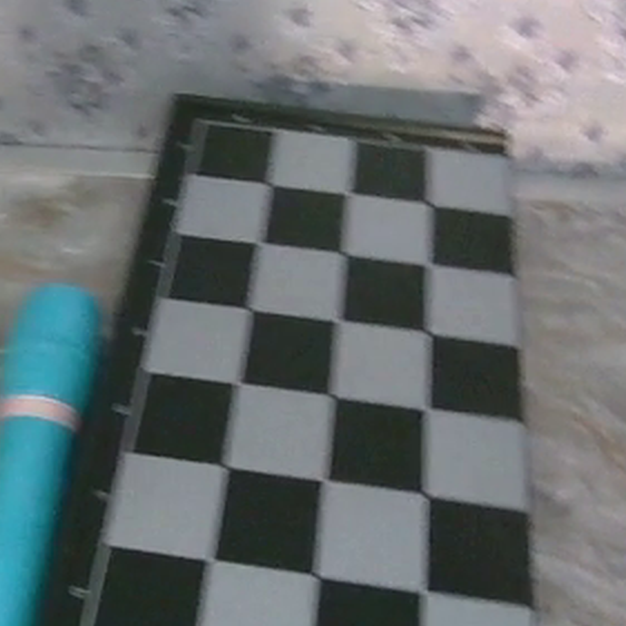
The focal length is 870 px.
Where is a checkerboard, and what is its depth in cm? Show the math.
Position in the image: (308, 504)
Endpoints: (76, 472), (526, 524)
Apparent span = sqrt((526 - 76)^2 + (524 - 472)^2) = 453 px
Actual span ≈ 17.6 cm
Distance = focal length * actual span / apparent span = 870 * 17.6 / 453 = 33.8 cm
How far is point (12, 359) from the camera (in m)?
0.38
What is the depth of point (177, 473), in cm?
34.6
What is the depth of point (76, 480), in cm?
34.3
